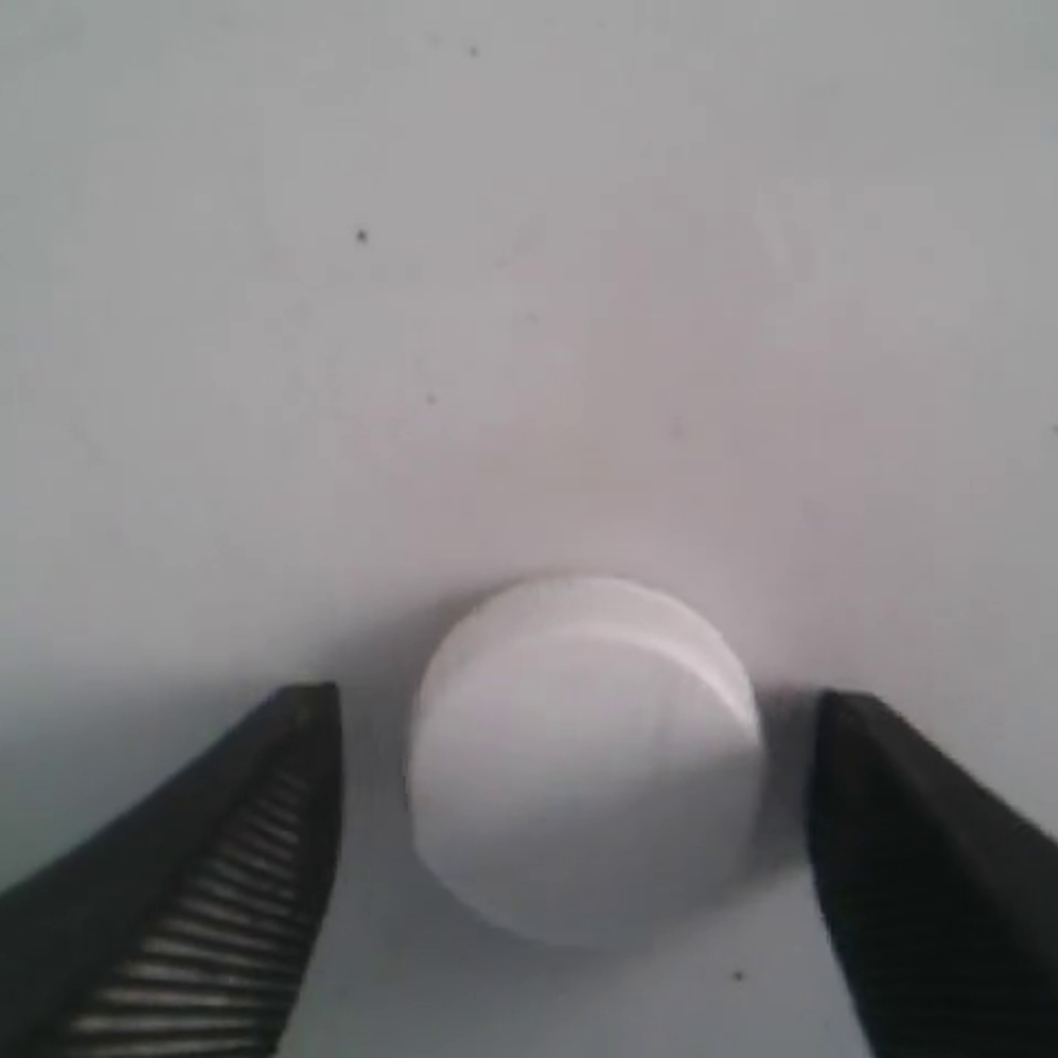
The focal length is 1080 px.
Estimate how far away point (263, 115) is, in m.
0.114
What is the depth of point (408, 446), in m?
0.122
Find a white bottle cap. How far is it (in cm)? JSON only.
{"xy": [583, 761], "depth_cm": 10.8}
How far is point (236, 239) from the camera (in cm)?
11.8
